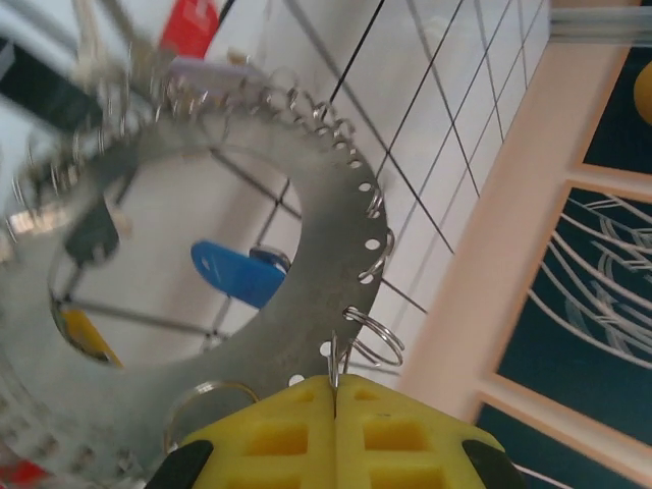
Would you say the point at 548,250 is behind the point at 426,197, depth-wise, from the camera's view?
=> Yes.
Can you tell how far the point at 91,82 is from the camera?
=> 16.5 centimetres.
Where along the depth axis is the point at 538,307, counting from the camera?
=> 58.1 centimetres.
Give the 3D distance separating the point at 389,372 and the point at 538,307.
=> 23.7 centimetres.
Tell me the distance between the camera and the point at 410,158.
=> 40.8 centimetres.
How far does the camera sit from the point at 493,314?
=> 60.3 centimetres.
Please report the distance between the lens and the point at 389,372.
=> 56.2 centimetres.
